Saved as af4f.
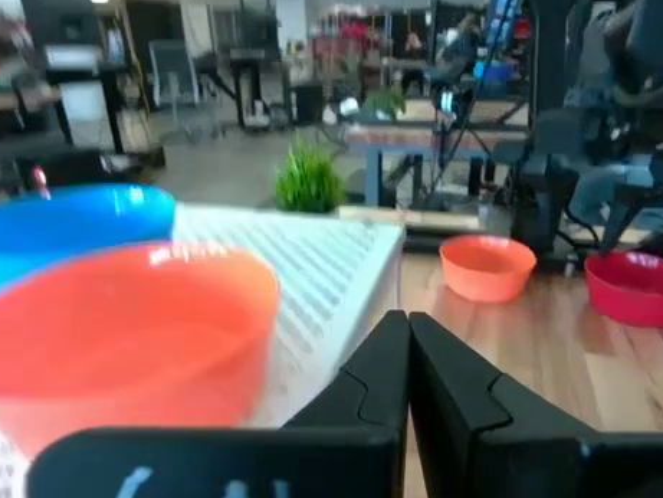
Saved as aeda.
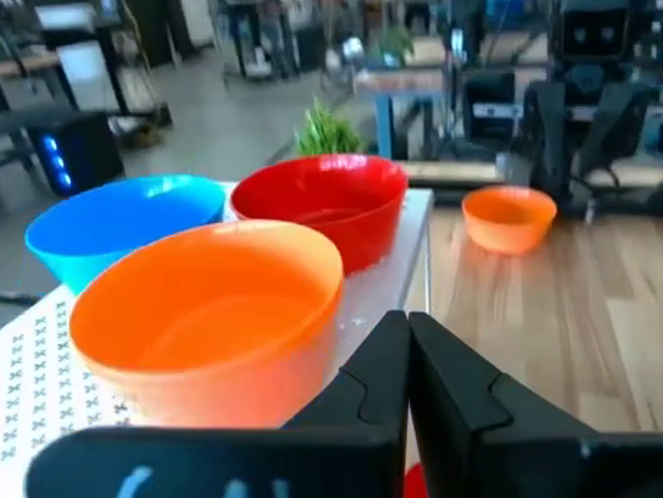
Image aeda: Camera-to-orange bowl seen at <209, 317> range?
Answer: 27 cm.
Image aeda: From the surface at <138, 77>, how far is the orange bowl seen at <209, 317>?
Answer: That's roughly 470 cm.
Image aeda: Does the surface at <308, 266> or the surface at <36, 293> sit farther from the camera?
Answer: The surface at <36, 293> is further.
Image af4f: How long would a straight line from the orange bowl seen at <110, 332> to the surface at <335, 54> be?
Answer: approx 492 cm
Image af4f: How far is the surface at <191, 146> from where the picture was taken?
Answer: It's 480 cm away.
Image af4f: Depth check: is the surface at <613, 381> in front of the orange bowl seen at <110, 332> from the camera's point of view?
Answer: no
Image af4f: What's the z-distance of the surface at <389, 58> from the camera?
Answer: Maybe 459 cm.
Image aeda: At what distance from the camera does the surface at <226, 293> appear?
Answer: 27 cm, roughly.
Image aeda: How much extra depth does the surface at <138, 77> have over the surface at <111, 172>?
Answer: Around 99 cm deeper.
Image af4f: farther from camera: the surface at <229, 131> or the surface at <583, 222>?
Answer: The surface at <229, 131> is farther.
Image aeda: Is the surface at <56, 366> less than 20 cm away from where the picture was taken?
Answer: no
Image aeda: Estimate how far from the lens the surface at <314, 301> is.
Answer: The camera is 24 cm from the surface at <314, 301>.
